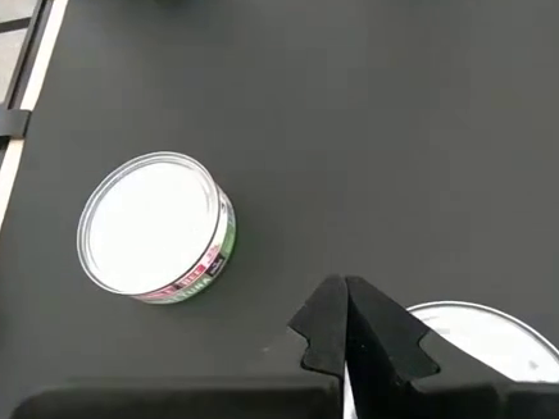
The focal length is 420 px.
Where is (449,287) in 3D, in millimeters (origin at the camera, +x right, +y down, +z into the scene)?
(88, 41, 209)

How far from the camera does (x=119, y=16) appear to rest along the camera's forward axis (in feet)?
1.235

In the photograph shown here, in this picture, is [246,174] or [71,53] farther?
[71,53]

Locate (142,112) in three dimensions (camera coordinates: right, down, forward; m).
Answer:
(-0.102, -0.073, 0.320)

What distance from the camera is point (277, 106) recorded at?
0.289 metres

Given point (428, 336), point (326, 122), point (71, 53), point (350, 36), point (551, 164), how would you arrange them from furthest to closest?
1. point (71, 53)
2. point (350, 36)
3. point (326, 122)
4. point (551, 164)
5. point (428, 336)

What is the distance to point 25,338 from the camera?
263 millimetres

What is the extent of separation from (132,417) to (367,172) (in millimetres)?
229

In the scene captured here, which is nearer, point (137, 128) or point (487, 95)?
point (487, 95)

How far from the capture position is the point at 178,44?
1.120ft

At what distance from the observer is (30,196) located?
1.026 ft

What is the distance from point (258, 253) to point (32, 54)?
0.298 meters

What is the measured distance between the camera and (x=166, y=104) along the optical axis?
1.039ft

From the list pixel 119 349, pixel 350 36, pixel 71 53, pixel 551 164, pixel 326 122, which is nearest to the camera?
pixel 551 164

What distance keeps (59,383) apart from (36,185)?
14.7 cm

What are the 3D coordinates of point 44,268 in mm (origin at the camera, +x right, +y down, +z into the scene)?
(-155, 39, 282)

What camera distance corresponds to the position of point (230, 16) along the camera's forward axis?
340mm

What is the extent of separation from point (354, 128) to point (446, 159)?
61mm

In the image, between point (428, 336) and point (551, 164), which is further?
point (551, 164)

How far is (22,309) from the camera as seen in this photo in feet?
0.896

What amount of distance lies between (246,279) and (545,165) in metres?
0.180

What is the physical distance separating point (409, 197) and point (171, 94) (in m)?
0.195

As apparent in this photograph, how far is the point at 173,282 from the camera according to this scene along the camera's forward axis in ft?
0.710
